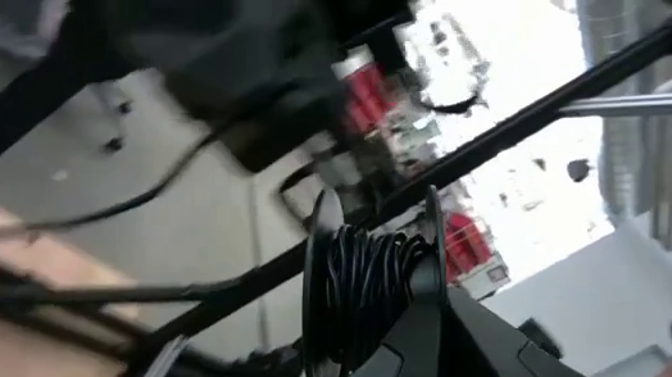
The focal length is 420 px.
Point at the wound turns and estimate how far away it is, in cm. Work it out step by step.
Position in the image: (363, 301)
Edges: (329, 356), (389, 233)
Apparent size = sqrt((389 - 329)^2 + (356 - 233)^2) = 137 px
True size: about 3.7 cm
Depth = focal length * true size / apparent size = 420 * 3.7 / 137 = 11.3 cm
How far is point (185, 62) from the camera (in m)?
0.146
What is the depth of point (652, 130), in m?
2.591
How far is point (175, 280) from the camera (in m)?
2.146
